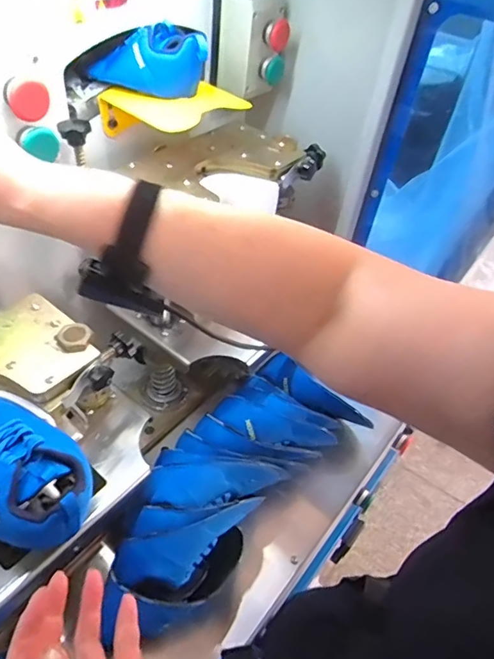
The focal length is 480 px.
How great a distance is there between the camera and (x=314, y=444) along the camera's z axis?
0.692 meters

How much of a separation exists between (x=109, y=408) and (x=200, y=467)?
0.461 feet

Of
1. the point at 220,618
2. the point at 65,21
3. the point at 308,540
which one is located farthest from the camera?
the point at 308,540

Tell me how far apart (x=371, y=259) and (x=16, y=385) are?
1.258 feet

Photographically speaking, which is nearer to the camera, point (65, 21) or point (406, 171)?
point (65, 21)

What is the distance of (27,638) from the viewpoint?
0.304 meters

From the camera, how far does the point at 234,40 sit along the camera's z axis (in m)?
0.678

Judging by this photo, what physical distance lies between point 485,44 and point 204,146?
1.204ft

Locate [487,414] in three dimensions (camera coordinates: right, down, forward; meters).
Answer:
(0.151, 0.054, 0.306)

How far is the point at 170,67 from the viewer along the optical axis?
559mm

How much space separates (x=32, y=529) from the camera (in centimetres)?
40.3

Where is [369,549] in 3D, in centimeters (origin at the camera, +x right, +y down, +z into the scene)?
(37.5, 67.5, 148.7)

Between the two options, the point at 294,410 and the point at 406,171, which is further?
the point at 406,171

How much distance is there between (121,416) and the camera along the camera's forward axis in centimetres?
60.8

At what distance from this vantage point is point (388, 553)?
58.25 inches

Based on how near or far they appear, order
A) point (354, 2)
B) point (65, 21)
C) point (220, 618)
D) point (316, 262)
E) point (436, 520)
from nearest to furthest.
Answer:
point (316, 262) → point (65, 21) → point (354, 2) → point (220, 618) → point (436, 520)

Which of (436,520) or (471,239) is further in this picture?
(436,520)

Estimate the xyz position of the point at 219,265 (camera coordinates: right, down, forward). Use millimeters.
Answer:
(-19, -45, 336)

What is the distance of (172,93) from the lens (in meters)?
0.581

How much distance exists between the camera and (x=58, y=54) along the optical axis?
1.698 feet

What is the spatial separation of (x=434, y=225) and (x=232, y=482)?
48.7 cm

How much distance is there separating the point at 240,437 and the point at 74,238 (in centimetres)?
39.0

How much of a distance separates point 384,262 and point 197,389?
0.513 meters
